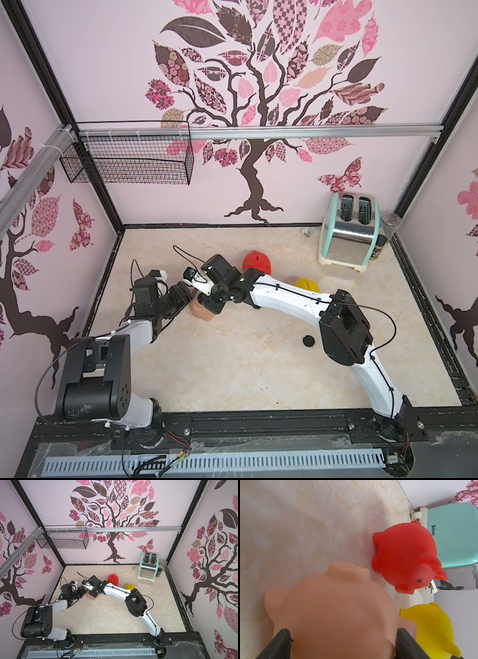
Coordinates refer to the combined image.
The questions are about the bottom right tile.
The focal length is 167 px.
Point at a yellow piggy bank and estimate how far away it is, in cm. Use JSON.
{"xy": [433, 632], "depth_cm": 34.1}
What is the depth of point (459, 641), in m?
0.710
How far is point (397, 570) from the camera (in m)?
0.273
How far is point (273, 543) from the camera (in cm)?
15.9
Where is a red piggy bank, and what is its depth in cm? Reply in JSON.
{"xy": [405, 556], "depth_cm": 26.7}
